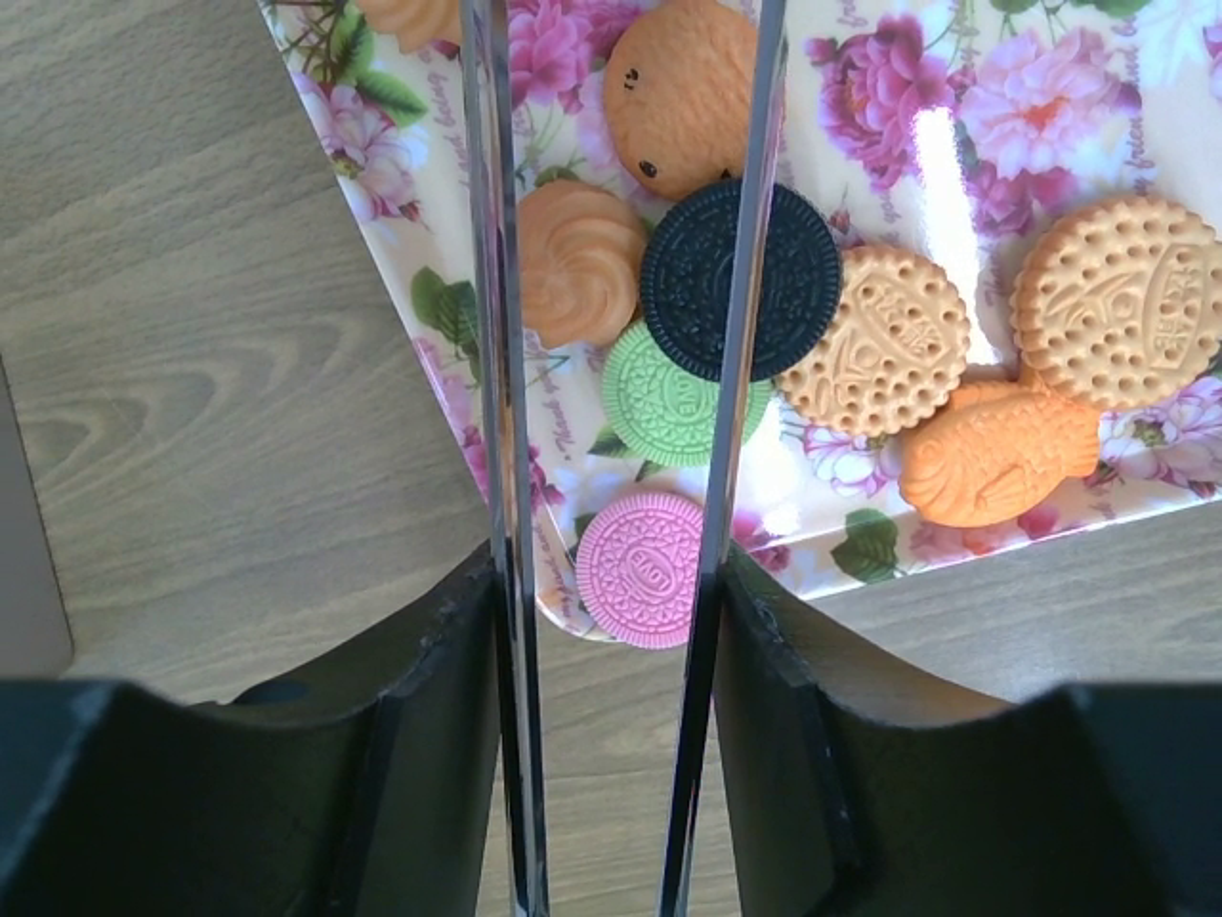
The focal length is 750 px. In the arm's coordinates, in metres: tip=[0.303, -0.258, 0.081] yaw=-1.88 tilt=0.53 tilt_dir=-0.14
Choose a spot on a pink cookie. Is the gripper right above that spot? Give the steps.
Pink cookie: at (638, 553)
Where the gripper would land: (631, 452)
Error right in the picture ≈ 0.002 m
Error up in the picture ≈ -0.029 m
Picture right, in the arm's axes = (cos(yaw), sin(yaw)) = (cos(-1.88), sin(-1.88)) = (-0.304, -0.953)
Picture up, in the arm's axes = (-sin(yaw), cos(yaw)) = (0.953, -0.304)
Move = error right × picture right + error up × picture up = 0.002 × (-0.304, -0.953) + (-0.029) × (0.953, -0.304) = (-0.028, 0.007) m
Target = tip + move = (0.303, -0.258) + (-0.028, 0.007) = (0.275, -0.251) m
Distance to move = √((-0.028)² + 0.007²) = 0.029 m
Lined up (within 0.02 m)? 0.029 ≥ 0.02, so no
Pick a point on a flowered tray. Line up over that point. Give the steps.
Flowered tray: at (951, 123)
Where the gripper would land: (631, 452)
Error right in the picture ≈ 0.073 m
Error up in the picture ≈ 0.082 m
Picture right, in the arm's axes = (cos(yaw), sin(yaw)) = (cos(-1.88), sin(-1.88)) = (-0.304, -0.953)
Picture up, in the arm's axes = (-sin(yaw), cos(yaw)) = (0.953, -0.304)
Move = error right × picture right + error up × picture up = 0.073 × (-0.304, -0.953) + 0.082 × (0.953, -0.304) = (0.056, -0.094) m
Target = tip + move = (0.303, -0.258) + (0.056, -0.094) = (0.359, -0.352) m
Distance to move = √(0.056² + (-0.094)²) = 0.109 m
Lined up to begin with (within 0.02 m)? 0.109 ≥ 0.02, so no
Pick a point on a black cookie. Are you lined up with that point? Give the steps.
Black cookie: at (690, 256)
Where the gripper would land: (631, 452)
Error right in the picture ≈ 0.014 m
Error up in the picture ≈ 0.054 m
Picture right, in the arm's axes = (cos(yaw), sin(yaw)) = (cos(-1.88), sin(-1.88)) = (-0.304, -0.953)
Picture up, in the arm's axes = (-sin(yaw), cos(yaw)) = (0.953, -0.304)
Move = error right × picture right + error up × picture up = 0.014 × (-0.304, -0.953) + 0.054 × (0.953, -0.304) = (0.047, -0.030) m
Target = tip + move = (0.303, -0.258) + (0.047, -0.030) = (0.350, -0.288) m
Distance to move = √(0.047² + (-0.030)²) = 0.056 m
Lined up (within 0.02 m)? 0.056 ≥ 0.02, so no
